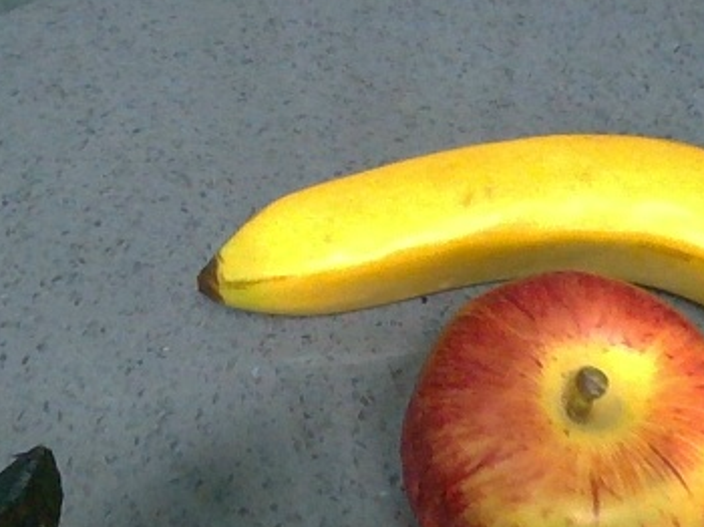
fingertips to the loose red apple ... 6.5cm.
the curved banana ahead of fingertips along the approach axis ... 11.7cm.
